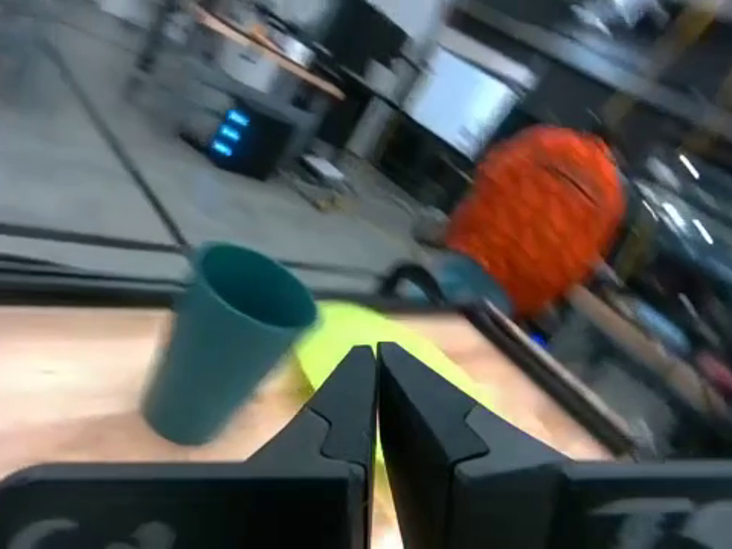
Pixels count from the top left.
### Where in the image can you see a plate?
324,351

